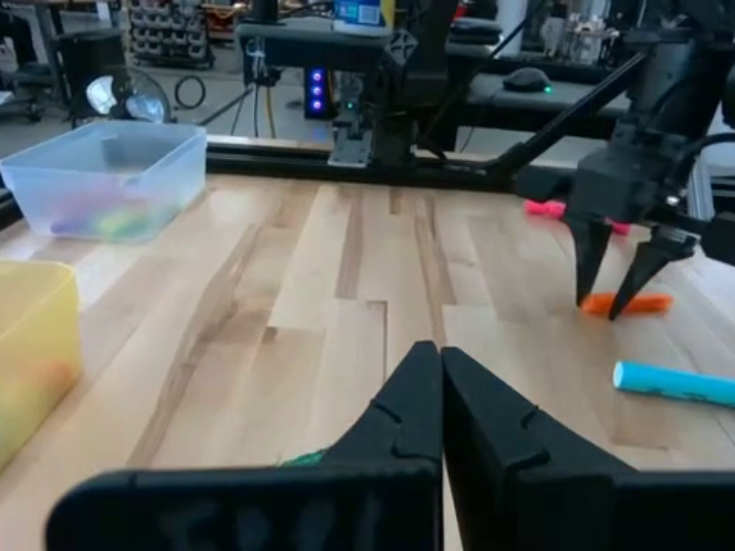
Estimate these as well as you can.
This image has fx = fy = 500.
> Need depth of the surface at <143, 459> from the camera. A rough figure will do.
26 cm
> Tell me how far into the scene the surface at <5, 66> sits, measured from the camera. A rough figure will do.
359 cm
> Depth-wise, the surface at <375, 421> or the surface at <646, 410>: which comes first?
the surface at <375, 421>
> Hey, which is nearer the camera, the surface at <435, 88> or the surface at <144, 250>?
the surface at <144, 250>
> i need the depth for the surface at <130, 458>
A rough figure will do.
26 cm
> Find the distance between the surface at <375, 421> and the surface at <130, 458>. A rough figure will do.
24 cm
